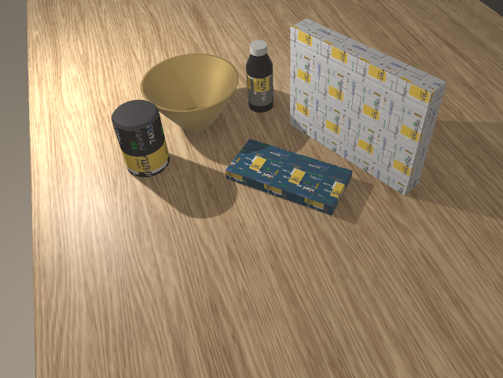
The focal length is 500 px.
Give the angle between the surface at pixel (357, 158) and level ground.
approx. 90 degrees

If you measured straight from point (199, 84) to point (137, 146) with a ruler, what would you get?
approx. 22 centimetres

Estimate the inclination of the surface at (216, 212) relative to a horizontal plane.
approx. 0 degrees

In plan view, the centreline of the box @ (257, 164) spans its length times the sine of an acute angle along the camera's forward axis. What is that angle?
approx. 28 degrees

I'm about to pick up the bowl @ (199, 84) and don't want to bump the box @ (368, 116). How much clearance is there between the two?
approx. 9 centimetres

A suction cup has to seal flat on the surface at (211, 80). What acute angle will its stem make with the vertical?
approx. 58 degrees

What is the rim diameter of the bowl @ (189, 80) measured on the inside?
approx. 16 centimetres

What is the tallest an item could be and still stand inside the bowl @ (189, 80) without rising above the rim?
approx. 8 centimetres

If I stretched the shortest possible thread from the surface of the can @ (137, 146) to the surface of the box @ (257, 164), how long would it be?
approx. 11 centimetres

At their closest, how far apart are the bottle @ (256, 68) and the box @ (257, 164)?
approx. 10 centimetres

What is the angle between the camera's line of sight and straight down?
approx. 43 degrees

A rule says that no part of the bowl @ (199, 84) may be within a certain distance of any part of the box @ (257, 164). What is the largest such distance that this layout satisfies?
approx. 7 centimetres

